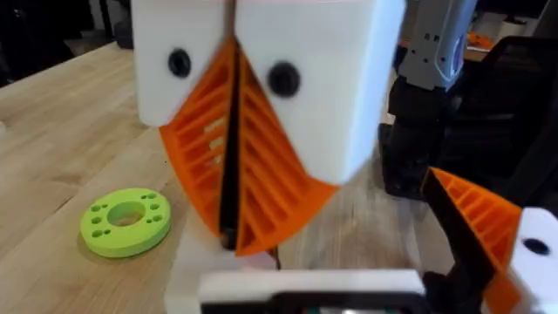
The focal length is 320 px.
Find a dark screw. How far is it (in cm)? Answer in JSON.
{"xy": [179, 58], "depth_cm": 13.0}
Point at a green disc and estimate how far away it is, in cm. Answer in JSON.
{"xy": [125, 226], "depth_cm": 34.6}
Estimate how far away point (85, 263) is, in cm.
30.8
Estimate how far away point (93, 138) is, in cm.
48.2
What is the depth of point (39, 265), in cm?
30.2
